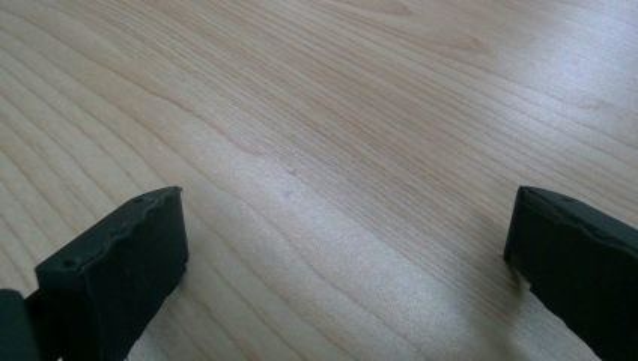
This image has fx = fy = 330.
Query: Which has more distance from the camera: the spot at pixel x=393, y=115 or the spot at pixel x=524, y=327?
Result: The spot at pixel x=393, y=115
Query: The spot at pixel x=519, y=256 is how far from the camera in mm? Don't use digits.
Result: Eighty-two millimetres
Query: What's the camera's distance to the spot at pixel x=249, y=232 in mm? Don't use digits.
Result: Ninety-eight millimetres
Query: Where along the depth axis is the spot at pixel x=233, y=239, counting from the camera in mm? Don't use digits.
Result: Ninety-seven millimetres
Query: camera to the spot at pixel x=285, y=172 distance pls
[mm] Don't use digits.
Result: One hundred seven millimetres
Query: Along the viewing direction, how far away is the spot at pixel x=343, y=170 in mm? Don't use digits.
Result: One hundred seven millimetres
